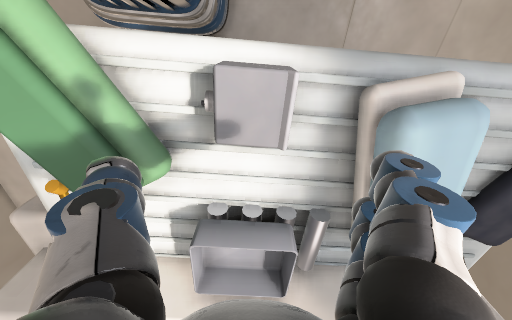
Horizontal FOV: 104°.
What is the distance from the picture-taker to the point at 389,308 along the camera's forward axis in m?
0.04

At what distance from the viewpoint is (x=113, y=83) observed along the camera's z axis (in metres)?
0.26

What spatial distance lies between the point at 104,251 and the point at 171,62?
0.25 metres

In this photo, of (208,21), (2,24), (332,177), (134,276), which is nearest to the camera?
(134,276)

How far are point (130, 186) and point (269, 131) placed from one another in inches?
6.95

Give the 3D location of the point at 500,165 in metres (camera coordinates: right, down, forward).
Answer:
(0.390, 0.009, 0.321)

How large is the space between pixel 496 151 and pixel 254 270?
0.45m

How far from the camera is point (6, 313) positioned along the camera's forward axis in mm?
333

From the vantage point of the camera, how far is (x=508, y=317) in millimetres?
1048

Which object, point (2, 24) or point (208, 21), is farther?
point (208, 21)

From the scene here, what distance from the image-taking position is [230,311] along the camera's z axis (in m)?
0.04

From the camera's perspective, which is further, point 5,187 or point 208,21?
point 5,187

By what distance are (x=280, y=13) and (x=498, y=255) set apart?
1.71 m

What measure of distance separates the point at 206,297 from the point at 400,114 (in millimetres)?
425

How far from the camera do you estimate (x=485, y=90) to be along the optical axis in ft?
0.86

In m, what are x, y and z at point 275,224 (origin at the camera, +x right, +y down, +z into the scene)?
(0.032, 0.107, 0.334)

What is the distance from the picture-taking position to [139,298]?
49 mm

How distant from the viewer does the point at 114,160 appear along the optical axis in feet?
0.33

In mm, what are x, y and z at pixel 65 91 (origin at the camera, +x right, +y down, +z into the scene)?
(-209, -75, 221)

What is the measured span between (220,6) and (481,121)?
0.86 metres

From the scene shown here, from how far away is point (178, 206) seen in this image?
377mm

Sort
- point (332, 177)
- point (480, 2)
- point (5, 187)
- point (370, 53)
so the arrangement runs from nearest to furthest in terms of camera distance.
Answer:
1. point (370, 53)
2. point (332, 177)
3. point (480, 2)
4. point (5, 187)

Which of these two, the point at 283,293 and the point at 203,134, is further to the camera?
the point at 283,293
